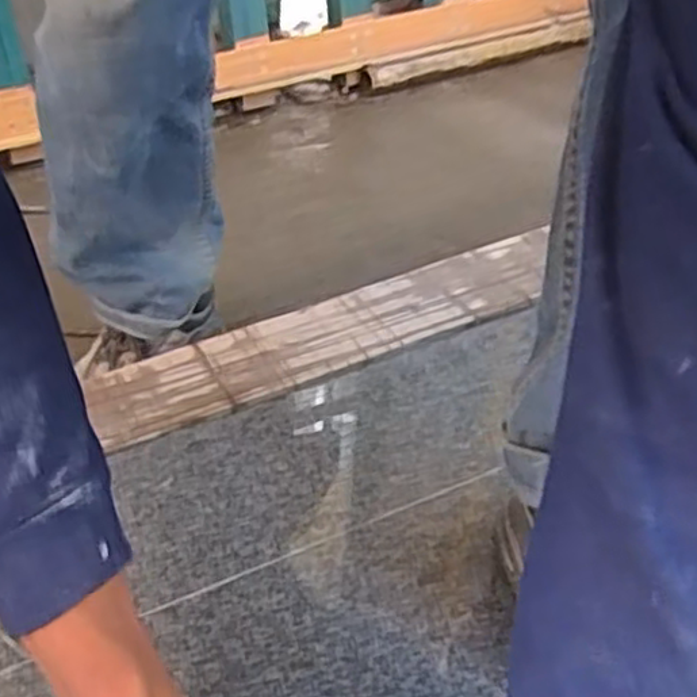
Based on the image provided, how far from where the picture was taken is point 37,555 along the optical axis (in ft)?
0.986

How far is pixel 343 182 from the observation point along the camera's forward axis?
1.343 meters

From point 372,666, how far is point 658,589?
0.332m

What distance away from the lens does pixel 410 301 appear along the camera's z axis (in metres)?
0.822

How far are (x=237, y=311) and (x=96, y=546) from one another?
2.533 ft

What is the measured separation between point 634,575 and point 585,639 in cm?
2.5

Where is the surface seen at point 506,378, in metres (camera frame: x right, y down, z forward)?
(0.127, 0.029, 0.710)

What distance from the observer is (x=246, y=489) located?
1.982 ft

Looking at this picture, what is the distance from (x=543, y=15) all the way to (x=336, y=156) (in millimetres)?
531

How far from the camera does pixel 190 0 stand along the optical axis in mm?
544

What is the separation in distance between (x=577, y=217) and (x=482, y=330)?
0.362m

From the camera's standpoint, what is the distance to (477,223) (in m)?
1.262

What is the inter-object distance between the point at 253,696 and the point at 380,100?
1.235 m

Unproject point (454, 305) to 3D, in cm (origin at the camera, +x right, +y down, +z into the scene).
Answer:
(9.6, -3.5, 81.6)

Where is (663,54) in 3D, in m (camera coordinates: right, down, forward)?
(0.059, -0.054, 0.175)

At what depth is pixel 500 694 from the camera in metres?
0.485

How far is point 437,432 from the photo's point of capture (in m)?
0.660

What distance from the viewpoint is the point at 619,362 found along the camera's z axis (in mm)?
208
